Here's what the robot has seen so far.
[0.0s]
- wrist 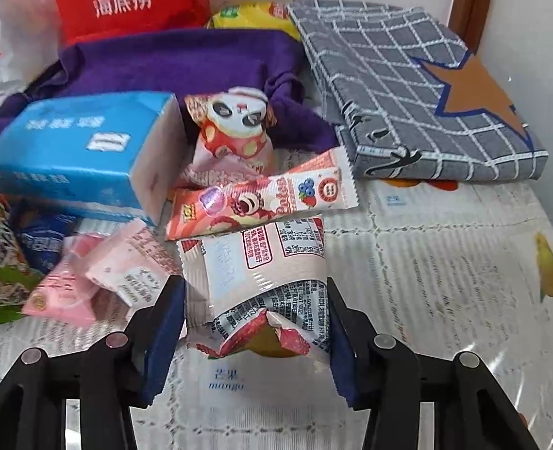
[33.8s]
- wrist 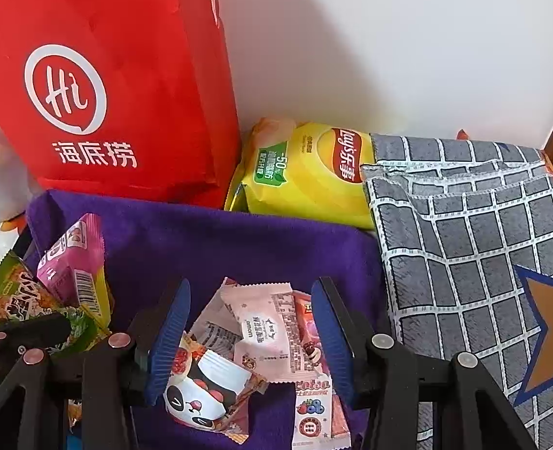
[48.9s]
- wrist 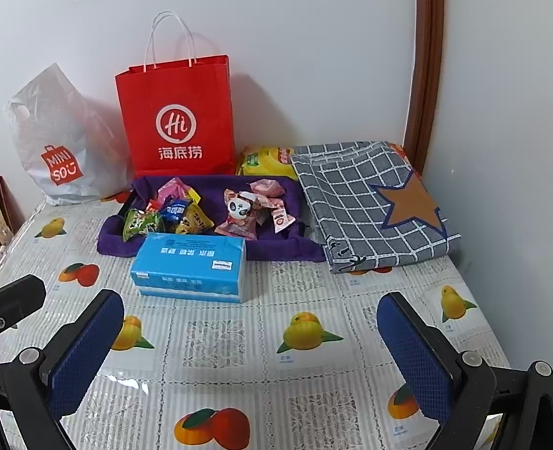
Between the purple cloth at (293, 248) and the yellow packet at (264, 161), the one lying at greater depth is the yellow packet.
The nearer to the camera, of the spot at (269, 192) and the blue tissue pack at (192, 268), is the blue tissue pack at (192, 268).
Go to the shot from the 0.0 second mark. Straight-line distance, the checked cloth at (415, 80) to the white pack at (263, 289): 32.2 cm.
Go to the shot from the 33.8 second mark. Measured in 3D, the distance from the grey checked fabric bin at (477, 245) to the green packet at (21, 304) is 35.6 cm.
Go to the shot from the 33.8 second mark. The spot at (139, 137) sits 19.8 cm from the camera.
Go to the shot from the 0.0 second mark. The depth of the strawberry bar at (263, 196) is 17.9 cm.
